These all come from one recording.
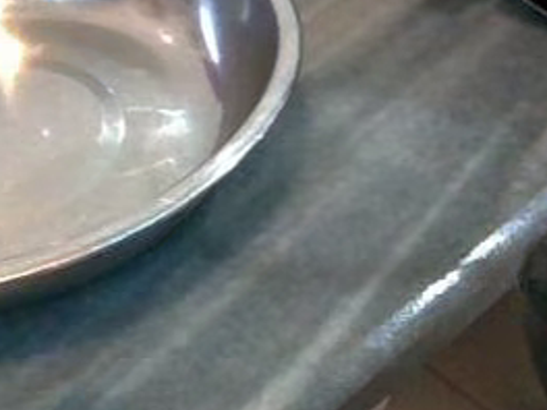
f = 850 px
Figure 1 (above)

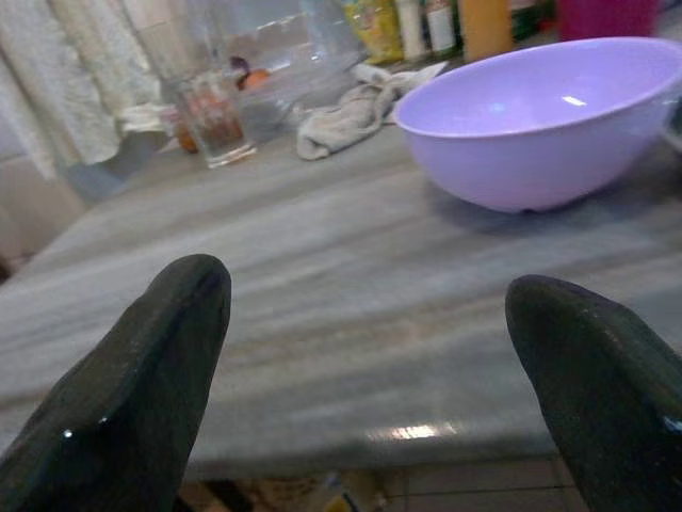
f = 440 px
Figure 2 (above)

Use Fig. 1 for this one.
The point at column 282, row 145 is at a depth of 21.4 cm.
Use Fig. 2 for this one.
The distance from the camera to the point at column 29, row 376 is 25.0 cm.
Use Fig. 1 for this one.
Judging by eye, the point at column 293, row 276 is 18.3 cm from the camera.
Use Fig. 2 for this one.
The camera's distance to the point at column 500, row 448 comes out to 14.4 cm.
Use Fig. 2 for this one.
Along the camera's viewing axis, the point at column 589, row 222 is 21.5 cm out.
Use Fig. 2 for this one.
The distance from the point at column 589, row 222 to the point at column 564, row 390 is 16.6 cm.
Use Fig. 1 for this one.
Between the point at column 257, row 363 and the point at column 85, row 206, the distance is 5.9 cm.
